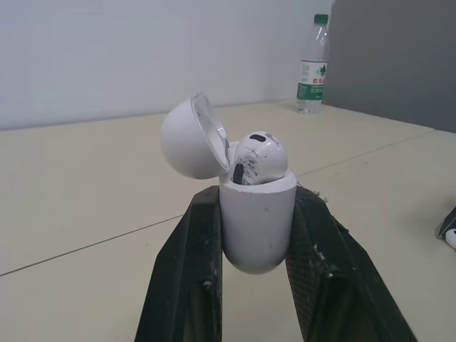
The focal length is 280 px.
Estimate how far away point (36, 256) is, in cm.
21.4
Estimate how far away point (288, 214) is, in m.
0.074
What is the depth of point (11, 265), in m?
0.204
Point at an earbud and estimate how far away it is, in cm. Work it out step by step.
Position in the image: (260, 156)
Edge pixels: (234, 158), (287, 158)
Apparent size = 287 - 234 = 53 px
Real size: about 1.4 cm
Distance from the camera = focal length * real size / apparent size = 280 * 1.4 / 53 = 7.4 cm
